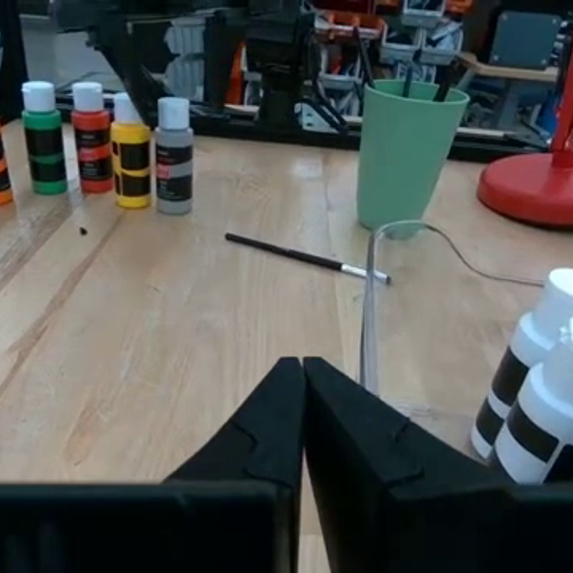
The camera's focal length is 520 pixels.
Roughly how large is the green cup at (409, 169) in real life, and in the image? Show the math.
Actual span ≈ 12.0 cm
Edges: (405, 218), (417, 84)
Span in the image = √((417 − 405)² + (218 − 84)²) = 135 px
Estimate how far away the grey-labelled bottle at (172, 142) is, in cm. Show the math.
Actual span ≈ 10.3 cm
Edges: (171, 97), (175, 213)
Span in the image = √((175 − 171)² + (213 − 97)²) = 116 px
Distance = focal length × actual span ÷ span in the image = 520 × 10.3 ÷ 116 = 46.2 cm
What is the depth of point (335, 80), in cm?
209.6
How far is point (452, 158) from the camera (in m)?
0.694
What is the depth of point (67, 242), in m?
0.428
